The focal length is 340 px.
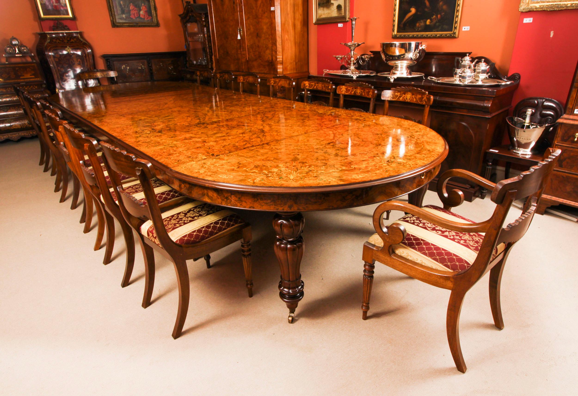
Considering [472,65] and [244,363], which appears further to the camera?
[472,65]

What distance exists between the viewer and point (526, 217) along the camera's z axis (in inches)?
48.2

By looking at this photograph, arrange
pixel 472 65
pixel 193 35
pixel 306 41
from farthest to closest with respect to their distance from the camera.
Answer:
pixel 193 35 → pixel 306 41 → pixel 472 65

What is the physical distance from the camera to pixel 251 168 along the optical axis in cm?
142

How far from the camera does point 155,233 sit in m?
1.49

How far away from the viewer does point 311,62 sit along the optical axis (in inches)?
177

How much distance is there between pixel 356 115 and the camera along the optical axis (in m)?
2.28

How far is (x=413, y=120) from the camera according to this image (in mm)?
2268

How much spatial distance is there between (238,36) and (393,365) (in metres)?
4.47

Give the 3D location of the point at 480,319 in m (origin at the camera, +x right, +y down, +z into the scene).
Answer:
(0.92, 0.59, 1.64)

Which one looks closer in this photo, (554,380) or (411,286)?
(554,380)

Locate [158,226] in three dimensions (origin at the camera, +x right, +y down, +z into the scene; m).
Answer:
(-0.53, 0.12, 1.38)

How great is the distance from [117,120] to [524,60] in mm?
3160

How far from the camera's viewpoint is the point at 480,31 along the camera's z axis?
9.59 ft

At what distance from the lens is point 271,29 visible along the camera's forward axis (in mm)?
4105

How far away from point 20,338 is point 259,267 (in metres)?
1.22

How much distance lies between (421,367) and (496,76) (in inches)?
101

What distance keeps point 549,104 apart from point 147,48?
19.8 feet

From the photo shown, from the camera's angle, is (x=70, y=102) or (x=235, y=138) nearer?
(x=235, y=138)

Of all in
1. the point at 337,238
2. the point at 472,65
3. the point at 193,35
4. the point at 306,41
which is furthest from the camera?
the point at 193,35

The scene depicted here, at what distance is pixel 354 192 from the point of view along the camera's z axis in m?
1.27

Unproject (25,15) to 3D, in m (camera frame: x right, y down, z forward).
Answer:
(-3.90, -2.70, 5.03)

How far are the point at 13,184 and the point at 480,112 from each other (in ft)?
14.4
